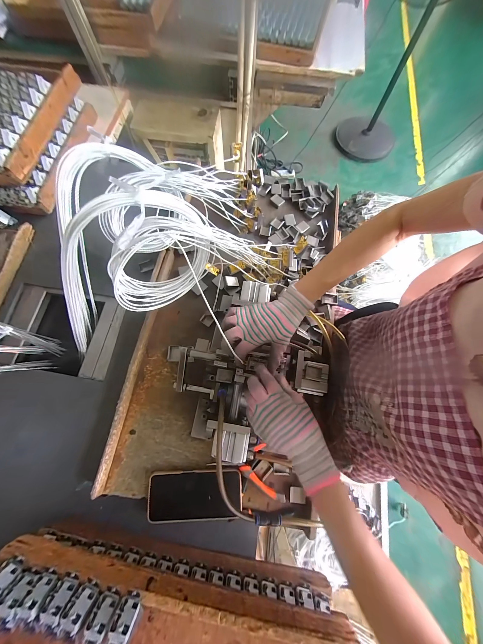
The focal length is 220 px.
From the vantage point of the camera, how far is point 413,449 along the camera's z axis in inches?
8.50

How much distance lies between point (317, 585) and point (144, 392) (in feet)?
1.45

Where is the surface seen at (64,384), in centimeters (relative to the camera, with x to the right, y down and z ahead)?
(-37.6, 13.3, 45.9)

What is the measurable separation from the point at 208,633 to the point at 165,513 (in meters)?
0.15

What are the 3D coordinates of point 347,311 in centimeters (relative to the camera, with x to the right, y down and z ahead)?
(26.8, -2.7, 54.4)

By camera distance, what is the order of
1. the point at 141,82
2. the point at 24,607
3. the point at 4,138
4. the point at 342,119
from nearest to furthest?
the point at 24,607, the point at 4,138, the point at 141,82, the point at 342,119

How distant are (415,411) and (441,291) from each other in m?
0.13

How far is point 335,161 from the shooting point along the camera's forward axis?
1609mm

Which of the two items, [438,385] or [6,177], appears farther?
[6,177]

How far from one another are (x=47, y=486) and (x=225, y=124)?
1.25 meters

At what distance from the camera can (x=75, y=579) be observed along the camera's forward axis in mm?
286

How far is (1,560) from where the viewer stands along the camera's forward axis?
288mm

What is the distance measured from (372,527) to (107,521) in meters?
1.09

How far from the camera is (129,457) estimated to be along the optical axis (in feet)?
1.35

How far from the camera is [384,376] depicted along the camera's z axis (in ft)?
0.95

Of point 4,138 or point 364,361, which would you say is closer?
point 364,361

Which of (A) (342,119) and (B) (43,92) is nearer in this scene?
(B) (43,92)

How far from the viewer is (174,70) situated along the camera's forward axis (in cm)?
80.5

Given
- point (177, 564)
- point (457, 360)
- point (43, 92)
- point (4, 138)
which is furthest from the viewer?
point (43, 92)

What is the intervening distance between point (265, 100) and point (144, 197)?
2.721 ft

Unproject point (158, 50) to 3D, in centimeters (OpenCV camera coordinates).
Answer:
(-28.8, -94.8, 75.3)

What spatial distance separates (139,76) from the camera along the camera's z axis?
2.738ft

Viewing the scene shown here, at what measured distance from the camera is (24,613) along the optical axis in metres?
0.26
